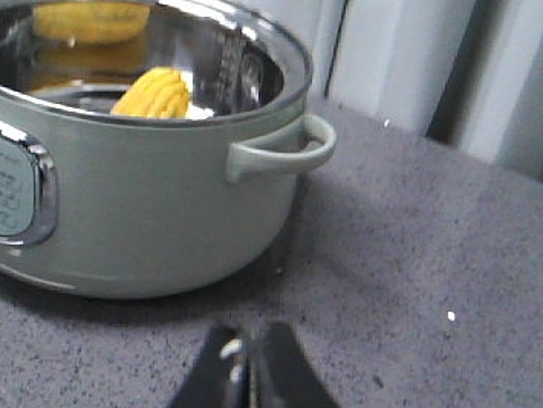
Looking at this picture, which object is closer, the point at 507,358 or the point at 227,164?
the point at 227,164

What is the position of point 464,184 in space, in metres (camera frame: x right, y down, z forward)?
(0.174, -0.018, 0.682)

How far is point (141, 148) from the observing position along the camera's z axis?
38.3 cm

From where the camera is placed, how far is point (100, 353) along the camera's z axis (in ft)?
1.395

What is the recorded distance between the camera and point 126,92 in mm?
532

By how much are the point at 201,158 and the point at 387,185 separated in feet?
0.954

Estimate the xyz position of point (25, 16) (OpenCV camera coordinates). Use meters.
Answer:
(-0.175, -0.134, 0.527)

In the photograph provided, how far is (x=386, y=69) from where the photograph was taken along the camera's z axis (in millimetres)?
731

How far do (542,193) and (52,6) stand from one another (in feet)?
1.502

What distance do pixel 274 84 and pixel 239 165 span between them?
11.4cm

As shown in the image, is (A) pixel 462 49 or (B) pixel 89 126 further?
(A) pixel 462 49

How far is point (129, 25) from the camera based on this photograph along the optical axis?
0.573 m

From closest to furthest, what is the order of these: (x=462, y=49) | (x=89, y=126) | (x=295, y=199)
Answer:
(x=89, y=126), (x=295, y=199), (x=462, y=49)

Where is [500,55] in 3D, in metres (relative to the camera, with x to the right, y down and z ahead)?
(0.208, -0.135, 0.681)

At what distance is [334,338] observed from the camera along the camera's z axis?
18.67 inches

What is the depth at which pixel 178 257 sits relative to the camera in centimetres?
43.3

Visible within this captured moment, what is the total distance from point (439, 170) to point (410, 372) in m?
0.280

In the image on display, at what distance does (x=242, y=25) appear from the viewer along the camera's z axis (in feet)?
1.791

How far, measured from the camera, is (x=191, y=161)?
1.302ft

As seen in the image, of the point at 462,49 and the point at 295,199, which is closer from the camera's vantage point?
the point at 295,199

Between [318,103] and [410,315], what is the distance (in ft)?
1.051

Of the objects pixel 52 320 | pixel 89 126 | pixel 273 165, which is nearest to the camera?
pixel 89 126

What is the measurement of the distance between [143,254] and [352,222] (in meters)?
0.221
